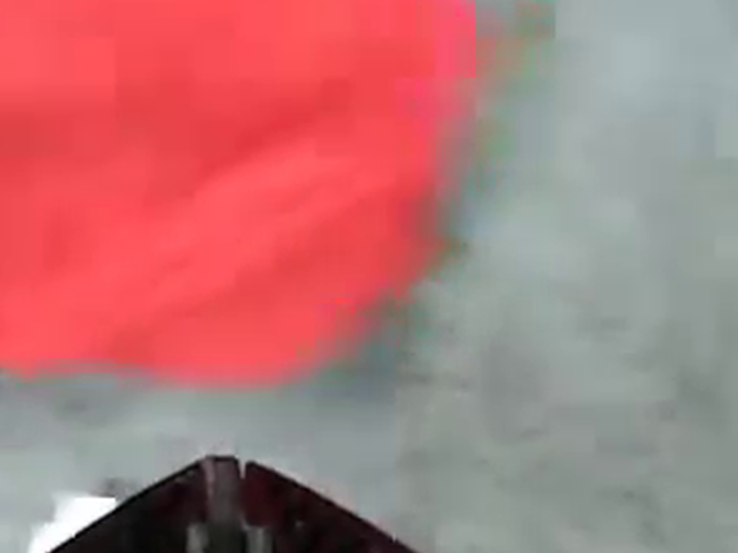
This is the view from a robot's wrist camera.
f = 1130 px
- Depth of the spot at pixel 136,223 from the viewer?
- 114mm
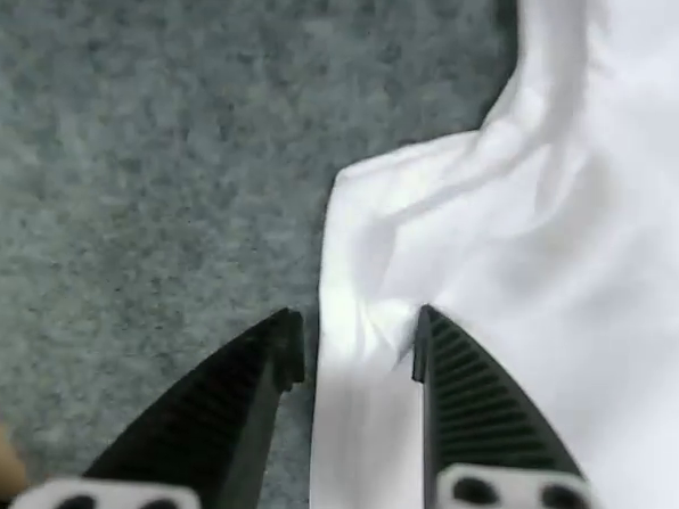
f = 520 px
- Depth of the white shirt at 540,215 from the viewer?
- 109mm
